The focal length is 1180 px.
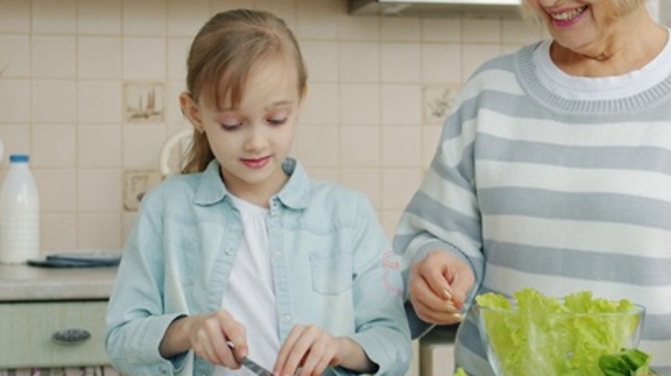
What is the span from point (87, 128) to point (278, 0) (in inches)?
22.5

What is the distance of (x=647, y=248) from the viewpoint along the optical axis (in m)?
1.37

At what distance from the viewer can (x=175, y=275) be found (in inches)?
60.9

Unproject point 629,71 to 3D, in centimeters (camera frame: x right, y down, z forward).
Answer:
(37, -15, 146)

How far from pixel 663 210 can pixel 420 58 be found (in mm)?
1716

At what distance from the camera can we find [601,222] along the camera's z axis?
1393 mm

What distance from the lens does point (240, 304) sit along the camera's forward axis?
1580 mm

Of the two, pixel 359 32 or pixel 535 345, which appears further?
pixel 359 32

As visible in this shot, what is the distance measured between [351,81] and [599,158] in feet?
5.38

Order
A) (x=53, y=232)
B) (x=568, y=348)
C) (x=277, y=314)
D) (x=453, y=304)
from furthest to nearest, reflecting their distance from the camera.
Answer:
1. (x=53, y=232)
2. (x=277, y=314)
3. (x=453, y=304)
4. (x=568, y=348)

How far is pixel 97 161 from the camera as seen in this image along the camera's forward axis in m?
2.90

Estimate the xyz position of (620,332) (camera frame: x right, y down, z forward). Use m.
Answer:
(0.26, 0.13, 1.08)

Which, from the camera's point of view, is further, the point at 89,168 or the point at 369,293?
the point at 89,168

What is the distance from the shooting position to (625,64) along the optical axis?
1469 mm

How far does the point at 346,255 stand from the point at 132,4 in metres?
1.50

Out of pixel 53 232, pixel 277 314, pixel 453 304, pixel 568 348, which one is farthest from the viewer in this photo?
pixel 53 232

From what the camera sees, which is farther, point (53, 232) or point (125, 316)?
point (53, 232)

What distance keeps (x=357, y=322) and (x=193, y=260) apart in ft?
0.77

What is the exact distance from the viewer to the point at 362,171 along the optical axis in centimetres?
302

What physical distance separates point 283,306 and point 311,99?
4.82 ft

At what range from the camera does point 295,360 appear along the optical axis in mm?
1326

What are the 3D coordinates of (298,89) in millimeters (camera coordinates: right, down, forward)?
(-50, -132, 1580)

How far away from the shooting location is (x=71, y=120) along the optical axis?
9.48ft
